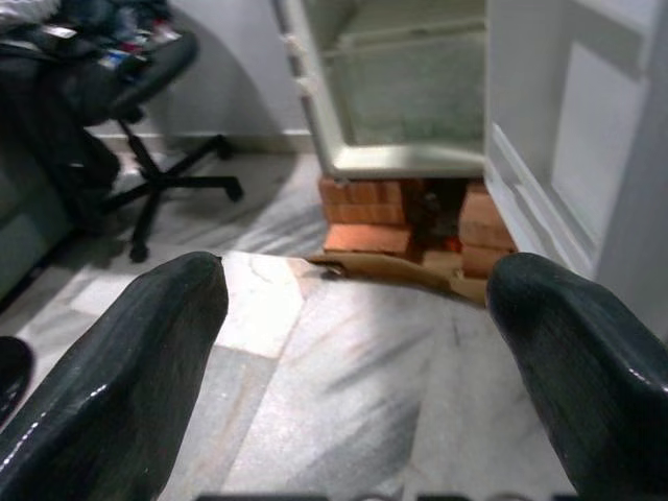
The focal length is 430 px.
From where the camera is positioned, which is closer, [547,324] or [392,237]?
[547,324]

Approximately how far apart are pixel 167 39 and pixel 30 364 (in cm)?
94.1

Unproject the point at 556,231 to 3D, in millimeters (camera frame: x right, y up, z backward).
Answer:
(250, 21, -482)

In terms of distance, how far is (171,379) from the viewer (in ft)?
0.235

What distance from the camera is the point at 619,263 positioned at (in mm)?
365

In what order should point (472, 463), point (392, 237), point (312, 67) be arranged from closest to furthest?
1. point (472, 463)
2. point (312, 67)
3. point (392, 237)

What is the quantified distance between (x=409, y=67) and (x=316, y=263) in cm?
48.7

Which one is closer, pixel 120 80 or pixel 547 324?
pixel 547 324

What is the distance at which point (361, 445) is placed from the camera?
766mm

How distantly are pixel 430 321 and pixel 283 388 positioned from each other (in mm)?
339

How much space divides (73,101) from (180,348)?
1.121 m

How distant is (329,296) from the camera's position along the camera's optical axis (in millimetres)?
1024

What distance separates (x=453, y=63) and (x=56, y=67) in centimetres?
87.6

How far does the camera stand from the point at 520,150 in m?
0.628

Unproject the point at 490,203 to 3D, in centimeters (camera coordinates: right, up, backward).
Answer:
(30.4, 9.3, -84.6)

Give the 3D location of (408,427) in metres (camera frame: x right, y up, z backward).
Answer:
(0.129, -0.322, -0.768)

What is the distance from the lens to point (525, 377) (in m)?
0.087

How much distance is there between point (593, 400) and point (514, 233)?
57.8 centimetres

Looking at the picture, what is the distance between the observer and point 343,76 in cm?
88.8

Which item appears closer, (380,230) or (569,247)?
(569,247)

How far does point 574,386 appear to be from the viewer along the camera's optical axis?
7.0 cm

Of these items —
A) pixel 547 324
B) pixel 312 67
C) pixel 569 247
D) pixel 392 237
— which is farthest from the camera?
pixel 392 237

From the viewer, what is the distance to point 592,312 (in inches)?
2.66
